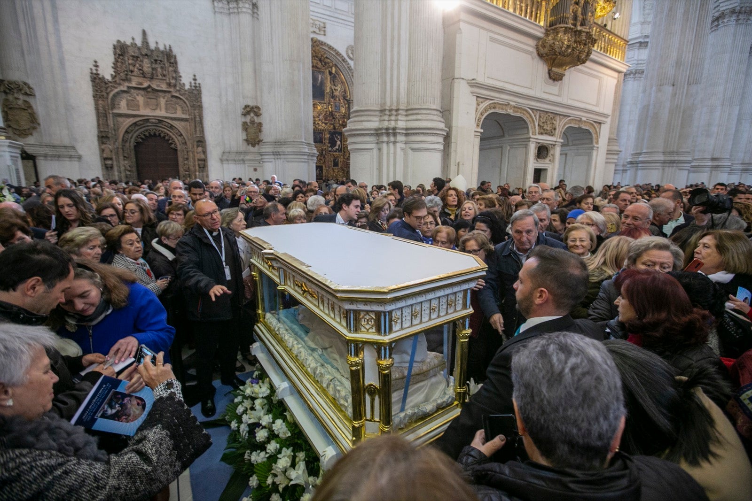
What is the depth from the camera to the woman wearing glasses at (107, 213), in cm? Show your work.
Edges: (99, 204), (121, 221)
Real size across the line of sight ≈ 29.3 cm
Size in pixels = sqrt((121 - 99)^2 + (221 - 204)^2) = 28 px
Focal length ≈ 340 px
Distance from the camera = focal length * real size / size in pixels = 340 * 29.3 / 28 = 355.8 cm
